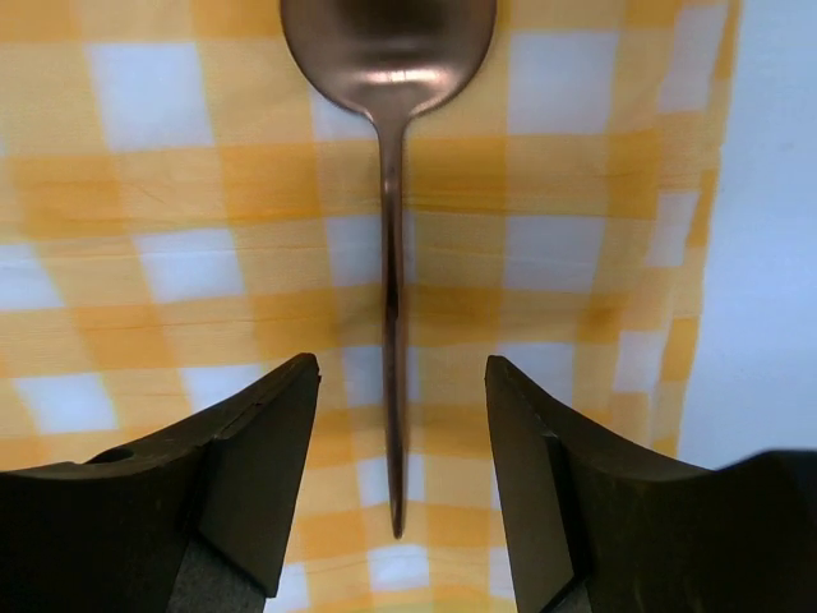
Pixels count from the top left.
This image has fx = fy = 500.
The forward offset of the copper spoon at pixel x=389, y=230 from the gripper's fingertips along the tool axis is 1 inch.
